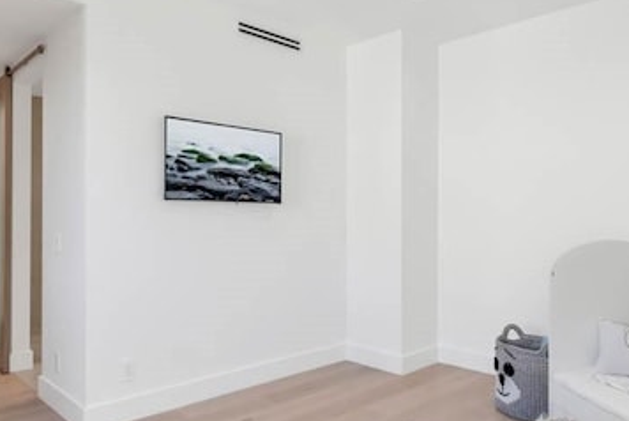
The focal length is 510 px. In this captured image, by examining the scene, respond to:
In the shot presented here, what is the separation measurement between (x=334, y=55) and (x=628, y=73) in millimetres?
2081

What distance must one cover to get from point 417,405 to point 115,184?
224 cm

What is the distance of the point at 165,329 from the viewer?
10.2 ft

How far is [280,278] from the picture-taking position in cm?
369

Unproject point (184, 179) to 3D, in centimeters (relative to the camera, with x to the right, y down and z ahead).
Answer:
(-80, -19, 314)

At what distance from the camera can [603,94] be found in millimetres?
3197

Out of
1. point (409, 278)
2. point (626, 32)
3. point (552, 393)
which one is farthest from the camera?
point (409, 278)

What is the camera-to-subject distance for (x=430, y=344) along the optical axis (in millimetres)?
3971

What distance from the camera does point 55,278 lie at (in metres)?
3.20

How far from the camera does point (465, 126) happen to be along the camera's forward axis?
12.8 ft

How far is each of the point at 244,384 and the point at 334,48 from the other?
264cm

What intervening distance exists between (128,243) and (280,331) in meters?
1.30

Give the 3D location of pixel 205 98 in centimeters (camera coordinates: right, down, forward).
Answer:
(-70, -72, 329)

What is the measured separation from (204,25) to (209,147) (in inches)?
30.9

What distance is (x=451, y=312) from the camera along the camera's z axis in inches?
156

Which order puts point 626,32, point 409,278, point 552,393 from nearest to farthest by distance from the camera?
point 552,393, point 626,32, point 409,278

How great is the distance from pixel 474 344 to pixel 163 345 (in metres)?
2.26

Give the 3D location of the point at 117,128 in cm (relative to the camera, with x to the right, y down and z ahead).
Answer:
(-112, -47, 293)

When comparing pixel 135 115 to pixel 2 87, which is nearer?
pixel 135 115

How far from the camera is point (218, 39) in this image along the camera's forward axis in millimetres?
3338

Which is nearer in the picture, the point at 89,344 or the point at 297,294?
the point at 89,344

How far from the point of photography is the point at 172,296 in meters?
3.13
